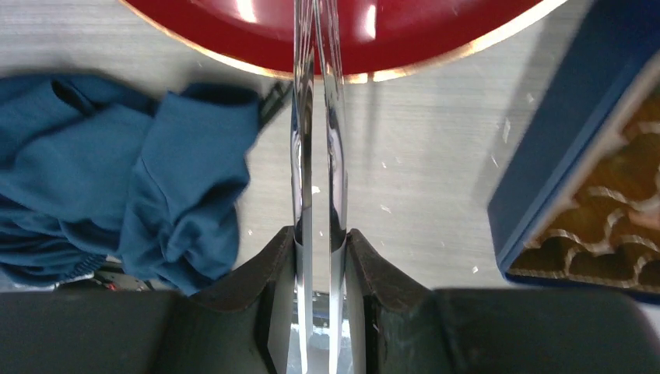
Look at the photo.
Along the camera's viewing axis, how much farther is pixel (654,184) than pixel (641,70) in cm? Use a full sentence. Measured from the camera, pixel (654,184) sits behind pixel (641,70) by 4.6 cm.
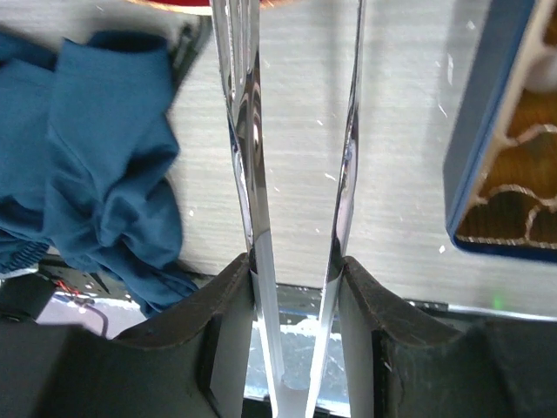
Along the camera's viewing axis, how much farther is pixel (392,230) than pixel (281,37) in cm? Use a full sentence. Measured from the camera, pixel (392,230) sits behind pixel (281,37) by 10.5 cm.
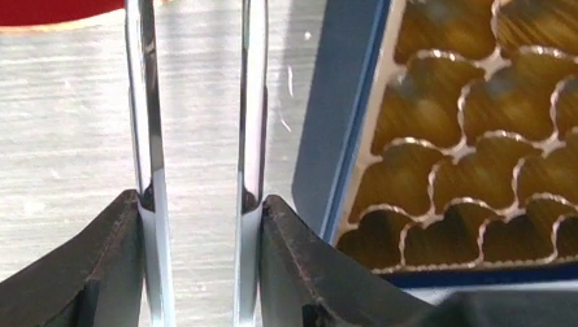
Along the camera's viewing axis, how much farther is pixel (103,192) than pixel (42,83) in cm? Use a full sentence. Measured from the camera, pixel (103,192) sits behind pixel (42,83) by 4.9 cm.
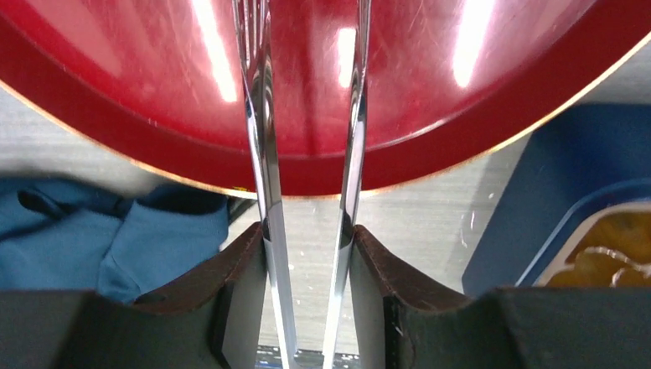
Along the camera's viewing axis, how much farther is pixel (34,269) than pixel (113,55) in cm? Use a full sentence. Measured from the camera, pixel (34,269) sits behind pixel (113,55) by 8.6 cm.
